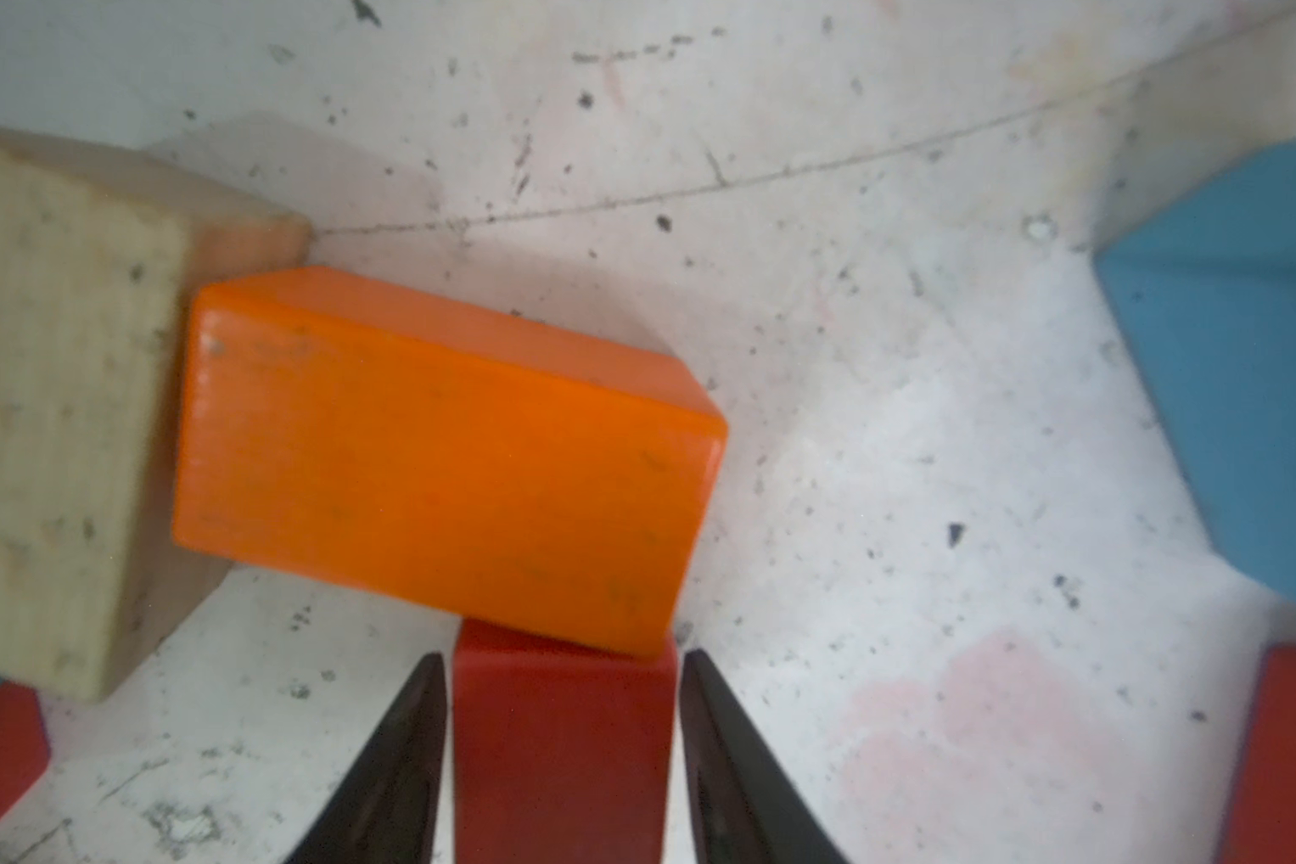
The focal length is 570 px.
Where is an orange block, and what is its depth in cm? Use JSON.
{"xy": [441, 467], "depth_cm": 6.3}
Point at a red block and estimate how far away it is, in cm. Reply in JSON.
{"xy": [560, 747], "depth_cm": 7.2}
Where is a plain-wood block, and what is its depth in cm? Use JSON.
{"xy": [25, 412], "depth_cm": 6.2}
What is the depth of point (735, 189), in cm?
8.4
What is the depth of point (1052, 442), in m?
0.092
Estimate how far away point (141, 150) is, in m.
0.084
